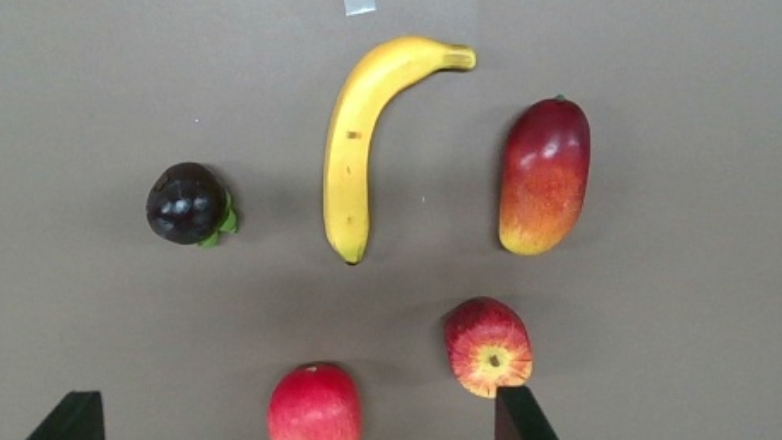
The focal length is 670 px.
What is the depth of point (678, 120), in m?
0.523
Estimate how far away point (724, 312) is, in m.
0.546
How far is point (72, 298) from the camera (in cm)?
56.1
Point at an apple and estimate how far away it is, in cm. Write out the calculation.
Pixel: (486, 338)
Endpoints: (448, 359), (526, 333)
Apparent size = sqrt((526 - 448)**2 + (359 - 333)**2) = 82 px
Real size ~ 6.2 cm
Distance = focal length * real size / apparent size = 670 * 6.2 / 82 = 50.7 cm
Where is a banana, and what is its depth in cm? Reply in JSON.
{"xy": [399, 60], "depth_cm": 49.5}
